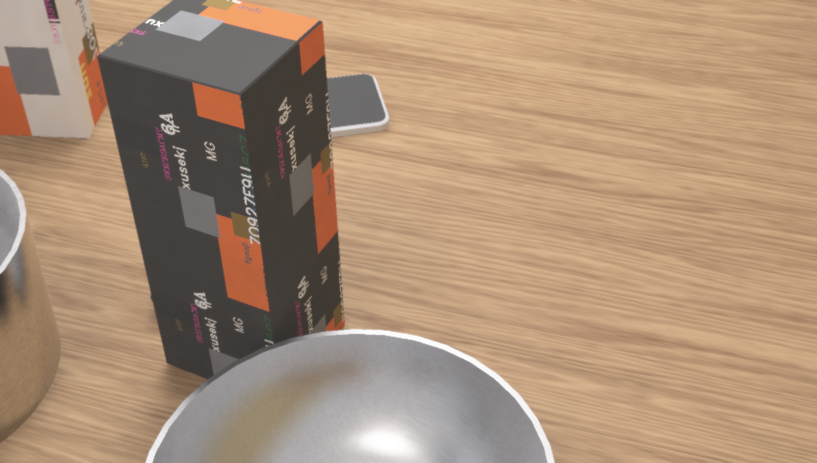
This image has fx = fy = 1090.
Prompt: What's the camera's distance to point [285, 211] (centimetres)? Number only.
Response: 52.7

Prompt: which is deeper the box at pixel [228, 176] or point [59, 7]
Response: point [59, 7]

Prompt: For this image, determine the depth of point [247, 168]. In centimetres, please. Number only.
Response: 48.6

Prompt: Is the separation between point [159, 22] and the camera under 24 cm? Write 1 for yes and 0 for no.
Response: 0

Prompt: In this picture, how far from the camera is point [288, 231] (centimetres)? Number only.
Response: 53.6

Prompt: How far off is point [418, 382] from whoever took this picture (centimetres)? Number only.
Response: 55.5

